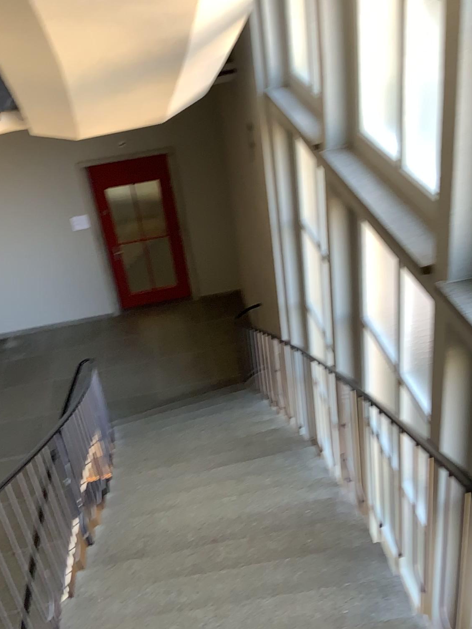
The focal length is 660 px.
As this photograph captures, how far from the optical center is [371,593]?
2.97 metres

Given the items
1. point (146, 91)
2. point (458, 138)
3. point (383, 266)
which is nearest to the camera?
point (458, 138)

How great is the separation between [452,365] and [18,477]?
194 cm

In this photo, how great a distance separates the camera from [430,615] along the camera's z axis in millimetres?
2641

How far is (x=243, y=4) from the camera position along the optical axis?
364cm

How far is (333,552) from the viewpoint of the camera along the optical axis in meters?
3.38

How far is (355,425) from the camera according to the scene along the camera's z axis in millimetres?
3988

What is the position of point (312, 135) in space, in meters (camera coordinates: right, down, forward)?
(0.51, -1.21, 4.39)

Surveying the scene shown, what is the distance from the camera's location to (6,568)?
2.62 m

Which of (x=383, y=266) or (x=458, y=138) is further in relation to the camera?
(x=383, y=266)

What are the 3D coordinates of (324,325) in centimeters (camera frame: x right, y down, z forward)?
(64, 8, 477)

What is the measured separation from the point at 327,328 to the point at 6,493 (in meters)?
2.61

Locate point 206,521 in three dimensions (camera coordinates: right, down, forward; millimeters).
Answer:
(-179, 1236, 4034)

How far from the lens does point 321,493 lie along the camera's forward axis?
4229 millimetres

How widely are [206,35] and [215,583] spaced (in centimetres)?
304

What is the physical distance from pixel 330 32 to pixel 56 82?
1.73m

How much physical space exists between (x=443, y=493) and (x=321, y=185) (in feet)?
7.21

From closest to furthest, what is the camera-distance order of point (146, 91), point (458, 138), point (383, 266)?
point (458, 138)
point (383, 266)
point (146, 91)

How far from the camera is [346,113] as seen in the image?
3738 mm

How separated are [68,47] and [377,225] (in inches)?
74.4

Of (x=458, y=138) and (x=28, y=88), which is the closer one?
(x=458, y=138)

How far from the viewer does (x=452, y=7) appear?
206 cm
